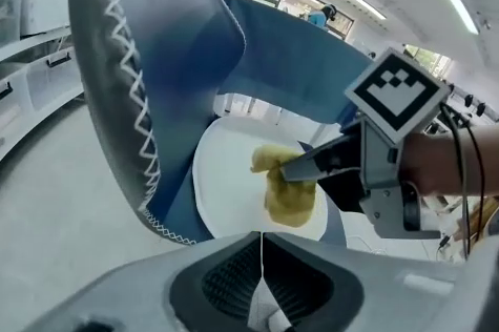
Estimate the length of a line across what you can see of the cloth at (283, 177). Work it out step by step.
True size ≈ 12.0 cm
Endpoints: (271, 144), (302, 226)
Size in pixels = √((302 − 271)² + (226 − 144)²) = 88 px
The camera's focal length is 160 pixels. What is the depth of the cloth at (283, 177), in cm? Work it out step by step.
Distance = focal length × true size ÷ size in pixels = 160 × 12.0 ÷ 88 = 21.8 cm
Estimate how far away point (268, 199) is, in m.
0.211
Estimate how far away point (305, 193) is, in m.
0.200
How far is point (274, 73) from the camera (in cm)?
52.3
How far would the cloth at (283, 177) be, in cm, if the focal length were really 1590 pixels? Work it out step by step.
Distance = focal length × true size ÷ size in pixels = 1590 × 12.0 ÷ 88 = 216.8 cm
